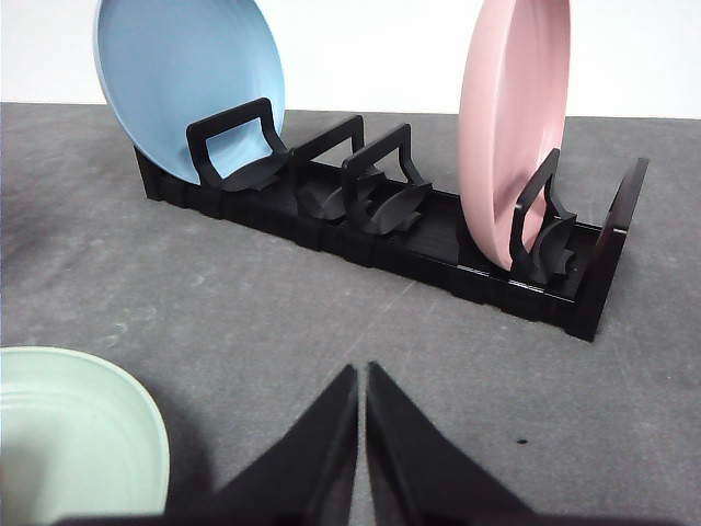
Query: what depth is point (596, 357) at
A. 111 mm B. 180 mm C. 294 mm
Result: C
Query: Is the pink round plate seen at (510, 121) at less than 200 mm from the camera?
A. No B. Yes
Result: A
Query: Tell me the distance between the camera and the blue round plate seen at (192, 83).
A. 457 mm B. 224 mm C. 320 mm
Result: A
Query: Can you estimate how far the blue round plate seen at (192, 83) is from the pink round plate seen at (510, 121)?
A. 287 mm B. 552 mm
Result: A
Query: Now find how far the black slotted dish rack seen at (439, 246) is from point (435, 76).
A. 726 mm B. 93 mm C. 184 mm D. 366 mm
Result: D
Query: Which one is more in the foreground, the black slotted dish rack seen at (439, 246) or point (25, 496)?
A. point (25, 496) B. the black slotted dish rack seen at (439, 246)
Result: A
